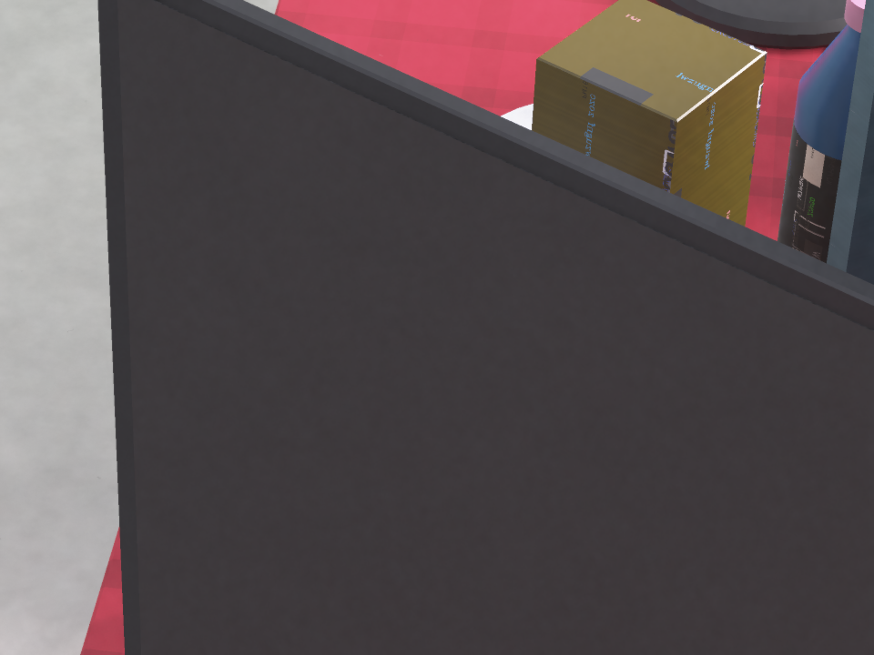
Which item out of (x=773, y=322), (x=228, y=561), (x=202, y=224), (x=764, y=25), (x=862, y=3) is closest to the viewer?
(x=773, y=322)

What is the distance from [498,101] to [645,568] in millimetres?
725

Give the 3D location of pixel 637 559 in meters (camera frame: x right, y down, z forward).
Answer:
(0.062, 0.072, 0.927)

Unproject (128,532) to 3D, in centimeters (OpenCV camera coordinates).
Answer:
(-11.3, 7.6, 109.5)

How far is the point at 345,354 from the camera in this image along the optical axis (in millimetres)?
965

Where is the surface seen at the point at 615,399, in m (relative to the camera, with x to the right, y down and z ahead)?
(0.054, 0.022, 0.896)

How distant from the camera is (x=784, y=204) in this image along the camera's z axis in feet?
4.764

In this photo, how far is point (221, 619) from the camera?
108.5 cm

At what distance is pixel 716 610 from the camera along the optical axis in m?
0.916

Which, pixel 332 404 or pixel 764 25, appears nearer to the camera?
pixel 332 404

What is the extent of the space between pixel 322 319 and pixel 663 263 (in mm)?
149

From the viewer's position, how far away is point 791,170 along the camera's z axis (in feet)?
4.705

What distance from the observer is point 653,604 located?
0.933 m

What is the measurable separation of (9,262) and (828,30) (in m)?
1.500

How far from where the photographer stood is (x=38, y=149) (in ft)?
10.389

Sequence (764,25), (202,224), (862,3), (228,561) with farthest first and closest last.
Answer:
(764,25) → (862,3) → (228,561) → (202,224)

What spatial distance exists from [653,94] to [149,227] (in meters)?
0.349

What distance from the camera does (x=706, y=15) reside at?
1672mm

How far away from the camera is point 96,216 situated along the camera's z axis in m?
3.079

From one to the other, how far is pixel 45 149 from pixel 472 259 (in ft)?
7.575

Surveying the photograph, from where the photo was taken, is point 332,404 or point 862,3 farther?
point 862,3

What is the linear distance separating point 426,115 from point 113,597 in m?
0.483
